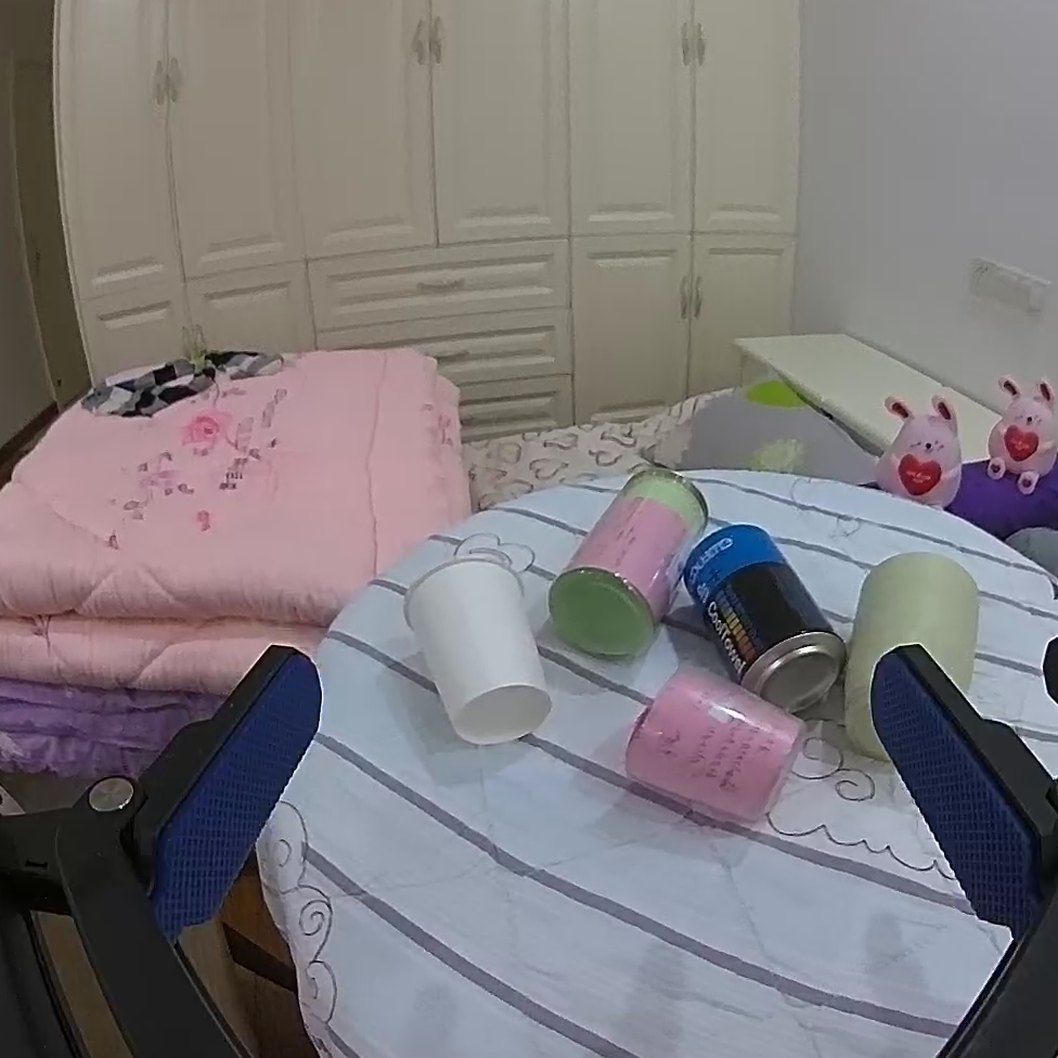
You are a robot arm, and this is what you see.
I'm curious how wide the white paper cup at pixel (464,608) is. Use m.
0.058 m
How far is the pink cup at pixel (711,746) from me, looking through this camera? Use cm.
27.1 cm
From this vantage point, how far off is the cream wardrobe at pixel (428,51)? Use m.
1.591 m
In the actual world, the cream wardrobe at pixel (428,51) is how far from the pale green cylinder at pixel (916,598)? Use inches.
73.7 in
